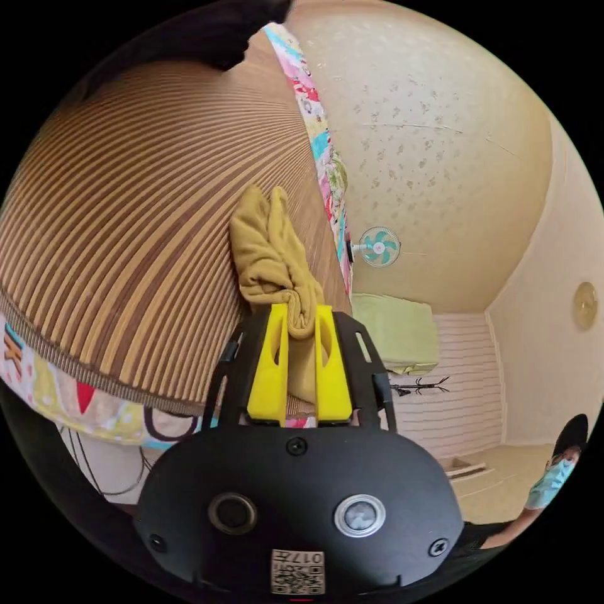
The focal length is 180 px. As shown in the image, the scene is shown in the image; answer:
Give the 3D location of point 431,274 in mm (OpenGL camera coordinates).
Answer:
(1797, 475, -2114)

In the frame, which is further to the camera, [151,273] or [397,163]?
[397,163]

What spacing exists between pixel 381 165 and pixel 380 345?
220.7 centimetres

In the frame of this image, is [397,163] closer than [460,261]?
Yes

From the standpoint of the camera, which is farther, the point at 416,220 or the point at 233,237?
the point at 416,220

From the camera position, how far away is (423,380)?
2373 millimetres

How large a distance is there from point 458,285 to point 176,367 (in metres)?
3.186

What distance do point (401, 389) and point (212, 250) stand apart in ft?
9.873

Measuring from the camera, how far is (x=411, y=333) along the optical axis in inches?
95.97

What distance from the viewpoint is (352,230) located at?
74.00 inches

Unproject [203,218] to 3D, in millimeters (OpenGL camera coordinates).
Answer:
(-130, 116, -190)

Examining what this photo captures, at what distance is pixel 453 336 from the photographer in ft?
8.267

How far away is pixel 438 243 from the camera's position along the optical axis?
5.551 feet

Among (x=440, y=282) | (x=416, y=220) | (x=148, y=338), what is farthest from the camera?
(x=440, y=282)

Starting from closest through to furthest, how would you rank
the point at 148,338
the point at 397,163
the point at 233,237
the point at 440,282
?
the point at 148,338 < the point at 233,237 < the point at 397,163 < the point at 440,282

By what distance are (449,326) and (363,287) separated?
1865mm

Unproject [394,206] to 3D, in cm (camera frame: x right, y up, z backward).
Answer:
(91.8, 103.8, -150.2)

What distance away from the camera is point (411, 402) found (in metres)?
2.310

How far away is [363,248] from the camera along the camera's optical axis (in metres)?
1.803

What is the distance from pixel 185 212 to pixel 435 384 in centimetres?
334.9

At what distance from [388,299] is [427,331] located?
82.6 centimetres

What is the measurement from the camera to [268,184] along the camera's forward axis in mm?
339

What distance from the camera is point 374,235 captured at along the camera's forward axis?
1.669 m
